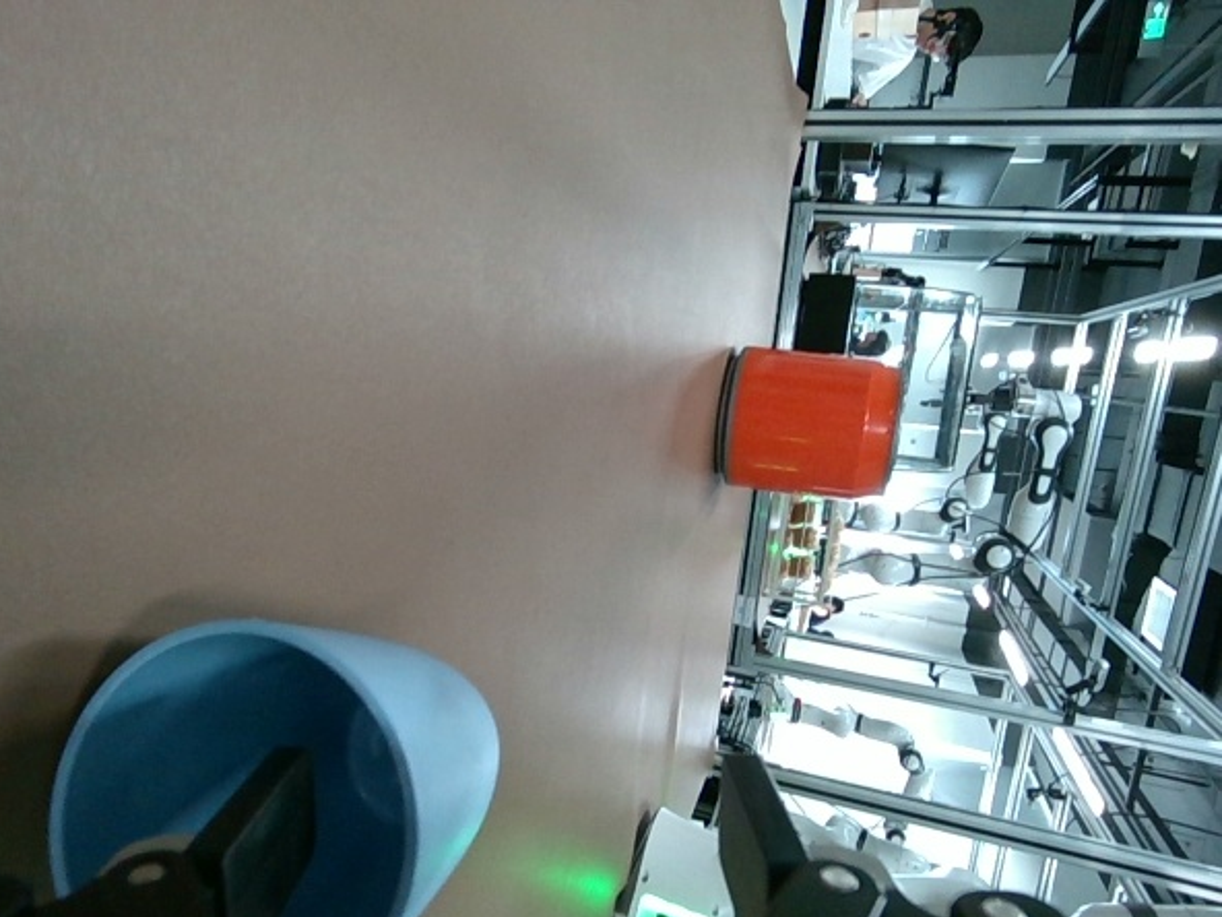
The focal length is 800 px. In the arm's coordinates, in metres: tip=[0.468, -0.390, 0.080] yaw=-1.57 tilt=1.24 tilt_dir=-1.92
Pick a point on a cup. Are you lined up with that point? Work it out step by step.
Cup: at (399, 721)
Where the gripper would land if lowered straight down: (450, 789)
Error right in the image ≈ -0.009 m
Error up in the image ≈ 0.024 m
Image right, in the arm's axes = (cos(yaw), sin(yaw)) = (cos(-1.57), sin(-1.57)) = (0.001, -1.000)
Image up, in the arm's axes = (-sin(yaw), cos(yaw)) = (1.000, 0.001)
Move = error right * image right + error up * image up = -0.009 * (0.001, -1.000) + 0.024 * (1.000, 0.001) = (0.024, 0.009) m
New position = tip + move = (0.468, -0.390) + (0.024, 0.009) = (0.492, -0.381) m
Distance to move = sqrt(0.024^2 + 0.009^2) = 0.026 m
Lined up (within 0.02 m)? 0.026 >= 0.02, so no
